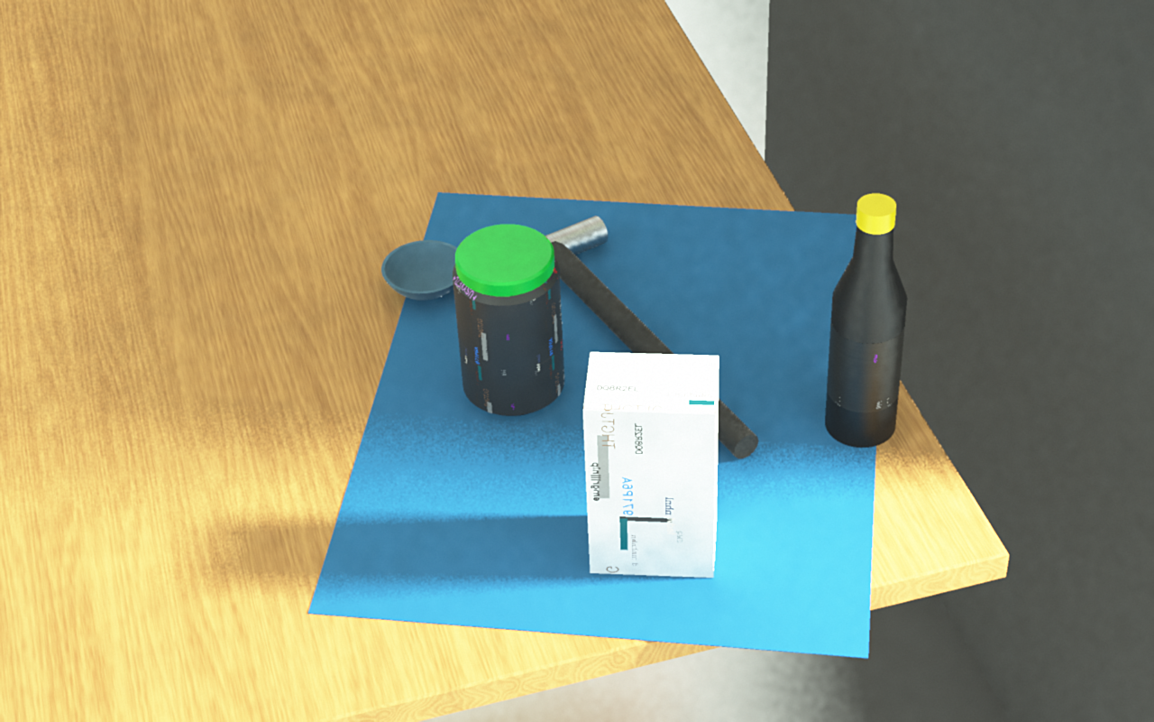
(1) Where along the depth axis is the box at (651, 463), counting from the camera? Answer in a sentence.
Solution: The picture puts the box at (651, 463) at a depth of 1.56m.
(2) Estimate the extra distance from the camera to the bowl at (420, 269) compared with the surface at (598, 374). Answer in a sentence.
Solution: Relative to the camera, the bowl at (420, 269) is deeper than the surface at (598, 374) by 0.38m.
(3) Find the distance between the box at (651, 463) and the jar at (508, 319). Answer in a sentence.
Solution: distance from the box at (651, 463) to the jar at (508, 319) is roughly 0.22m
